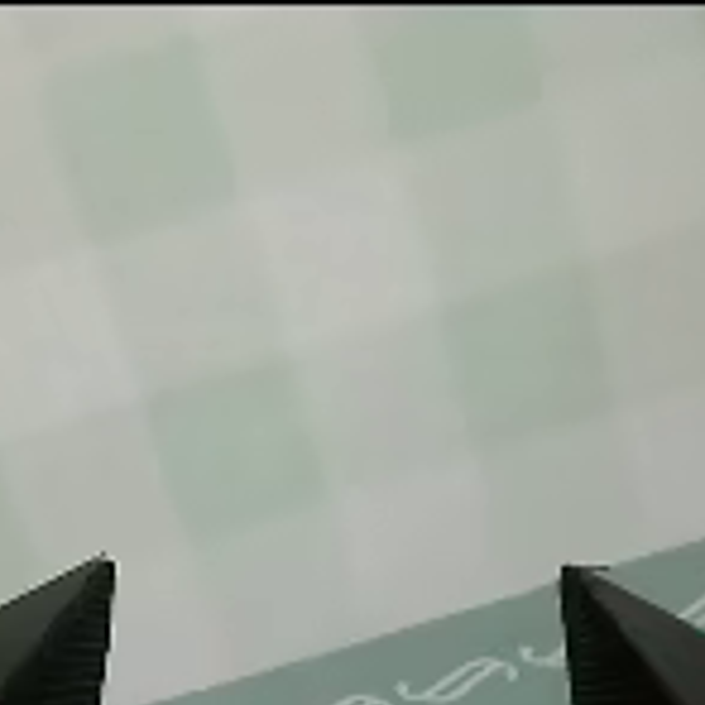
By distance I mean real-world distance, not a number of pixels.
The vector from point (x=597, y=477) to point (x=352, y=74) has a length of five inches.
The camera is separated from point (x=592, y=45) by eleven inches.
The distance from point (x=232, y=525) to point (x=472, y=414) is three inches.
